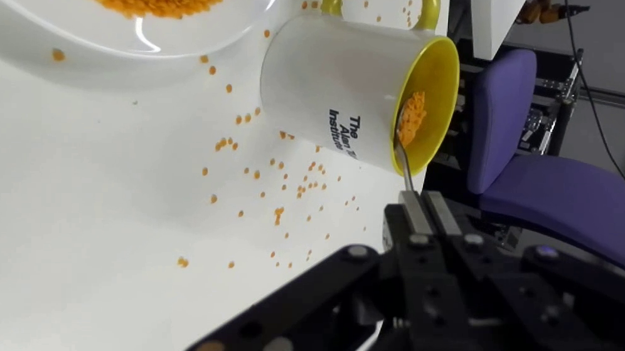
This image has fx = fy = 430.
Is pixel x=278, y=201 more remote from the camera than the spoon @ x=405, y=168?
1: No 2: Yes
2
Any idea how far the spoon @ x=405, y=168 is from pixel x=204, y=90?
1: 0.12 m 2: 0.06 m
1
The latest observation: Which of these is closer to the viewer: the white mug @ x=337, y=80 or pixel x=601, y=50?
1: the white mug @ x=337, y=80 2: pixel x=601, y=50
1
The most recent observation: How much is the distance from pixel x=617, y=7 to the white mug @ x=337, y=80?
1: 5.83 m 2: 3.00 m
2
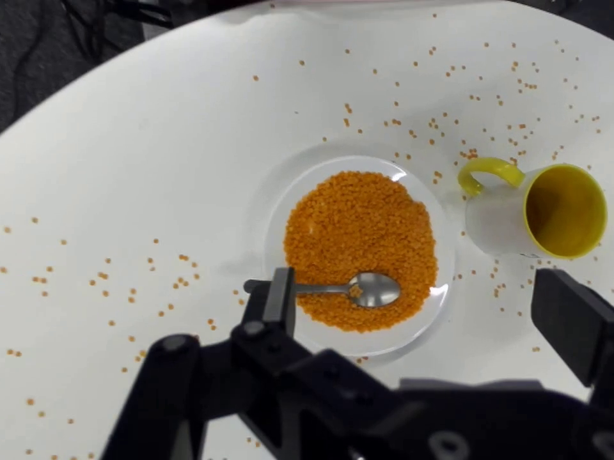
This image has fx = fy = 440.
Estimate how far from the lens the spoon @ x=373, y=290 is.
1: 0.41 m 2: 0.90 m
1
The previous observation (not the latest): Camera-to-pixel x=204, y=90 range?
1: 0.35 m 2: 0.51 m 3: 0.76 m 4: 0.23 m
4
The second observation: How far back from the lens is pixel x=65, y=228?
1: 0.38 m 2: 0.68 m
1
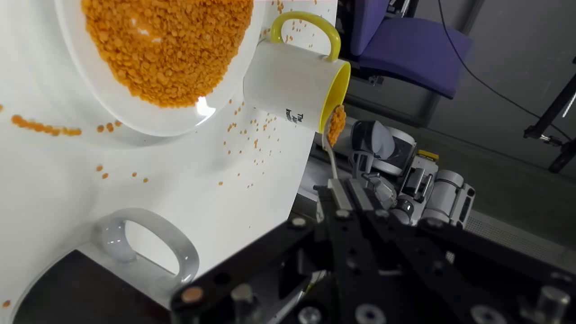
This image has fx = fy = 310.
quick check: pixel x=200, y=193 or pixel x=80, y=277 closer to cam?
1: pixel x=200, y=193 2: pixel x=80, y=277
2
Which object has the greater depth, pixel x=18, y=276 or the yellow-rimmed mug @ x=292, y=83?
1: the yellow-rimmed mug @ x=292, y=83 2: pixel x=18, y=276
1
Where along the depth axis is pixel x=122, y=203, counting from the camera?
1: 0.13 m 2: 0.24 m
2
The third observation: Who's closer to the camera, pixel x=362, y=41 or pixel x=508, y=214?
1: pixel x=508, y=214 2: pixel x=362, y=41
2
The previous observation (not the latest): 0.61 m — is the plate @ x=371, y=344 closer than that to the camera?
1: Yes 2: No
1
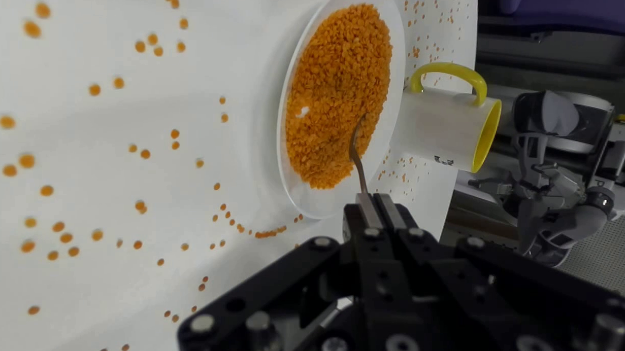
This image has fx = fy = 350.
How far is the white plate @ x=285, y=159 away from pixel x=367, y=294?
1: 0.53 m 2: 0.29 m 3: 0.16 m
3
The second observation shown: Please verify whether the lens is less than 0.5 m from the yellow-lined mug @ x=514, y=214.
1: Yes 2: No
1
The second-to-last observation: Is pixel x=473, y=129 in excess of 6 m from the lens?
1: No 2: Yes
1
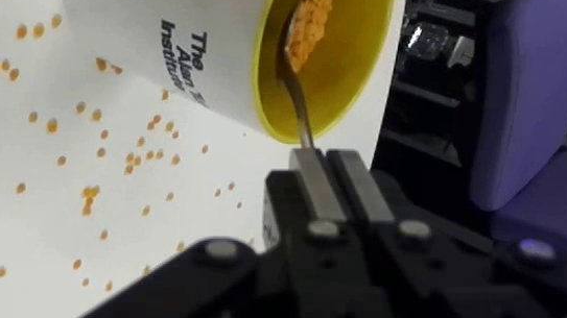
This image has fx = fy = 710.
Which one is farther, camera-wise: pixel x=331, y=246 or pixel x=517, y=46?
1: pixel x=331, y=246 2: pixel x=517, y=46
2
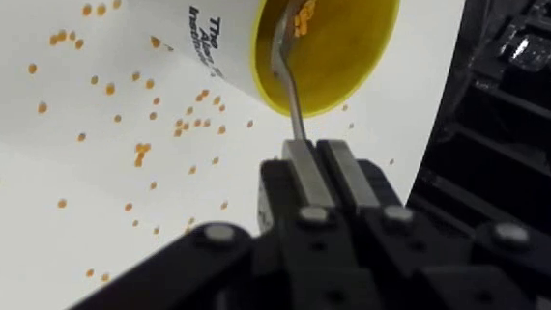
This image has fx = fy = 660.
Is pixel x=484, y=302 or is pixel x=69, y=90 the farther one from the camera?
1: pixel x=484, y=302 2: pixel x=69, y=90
2
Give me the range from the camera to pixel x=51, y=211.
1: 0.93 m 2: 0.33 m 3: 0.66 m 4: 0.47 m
2
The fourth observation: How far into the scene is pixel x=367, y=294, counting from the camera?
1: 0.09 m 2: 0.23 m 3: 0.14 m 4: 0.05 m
1
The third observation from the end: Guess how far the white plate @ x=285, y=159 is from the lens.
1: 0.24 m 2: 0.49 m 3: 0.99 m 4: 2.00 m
1
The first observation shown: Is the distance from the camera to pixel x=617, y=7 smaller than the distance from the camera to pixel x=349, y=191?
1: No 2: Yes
1
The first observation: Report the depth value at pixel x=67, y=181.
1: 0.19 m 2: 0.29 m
1
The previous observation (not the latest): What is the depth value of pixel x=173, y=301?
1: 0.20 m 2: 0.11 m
2
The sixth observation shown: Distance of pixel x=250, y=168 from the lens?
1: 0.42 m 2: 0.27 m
1
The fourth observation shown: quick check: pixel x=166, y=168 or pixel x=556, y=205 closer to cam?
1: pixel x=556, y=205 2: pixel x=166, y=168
2
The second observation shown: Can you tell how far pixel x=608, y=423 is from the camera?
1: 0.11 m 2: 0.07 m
2
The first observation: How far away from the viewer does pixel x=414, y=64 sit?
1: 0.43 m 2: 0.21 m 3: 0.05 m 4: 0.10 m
2
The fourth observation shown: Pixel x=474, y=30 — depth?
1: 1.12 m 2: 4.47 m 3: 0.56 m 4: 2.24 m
3
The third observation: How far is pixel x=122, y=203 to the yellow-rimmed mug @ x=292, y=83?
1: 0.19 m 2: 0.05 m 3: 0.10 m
1
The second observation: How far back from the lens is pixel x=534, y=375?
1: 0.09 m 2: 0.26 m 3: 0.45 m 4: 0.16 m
3
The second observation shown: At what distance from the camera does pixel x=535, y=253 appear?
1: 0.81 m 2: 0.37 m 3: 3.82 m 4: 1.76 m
2
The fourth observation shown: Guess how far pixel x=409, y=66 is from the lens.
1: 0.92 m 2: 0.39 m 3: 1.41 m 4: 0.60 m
2
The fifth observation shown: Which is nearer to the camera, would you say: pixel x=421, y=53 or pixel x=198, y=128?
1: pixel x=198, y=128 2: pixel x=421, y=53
1
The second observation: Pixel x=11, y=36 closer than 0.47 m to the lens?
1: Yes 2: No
2
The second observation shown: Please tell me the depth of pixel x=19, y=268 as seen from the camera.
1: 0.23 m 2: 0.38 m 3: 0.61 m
2
